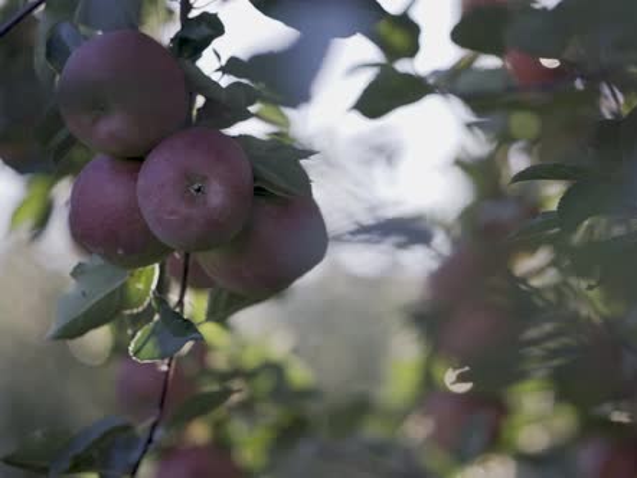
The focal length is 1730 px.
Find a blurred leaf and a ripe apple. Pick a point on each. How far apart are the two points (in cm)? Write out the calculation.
Blurred leaf: pixel (283, 69), depth ≈ 108.6 cm
Ripe apple: pixel (121, 94), depth ≈ 98.8 cm
Gap in the image plane ≈ 8.7 cm
Depth gap = 108.6 - 98.8 = 9.8 cm
Total distance = sqrt(gap in the image plane^2 + depth gap^2) = sqrt(8.7^2 + 9.8^2) = 13.1 cm
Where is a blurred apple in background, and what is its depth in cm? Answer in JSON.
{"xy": [147, 388], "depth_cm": 149.3}
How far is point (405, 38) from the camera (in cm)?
123.4
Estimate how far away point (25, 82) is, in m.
1.22
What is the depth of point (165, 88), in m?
0.99
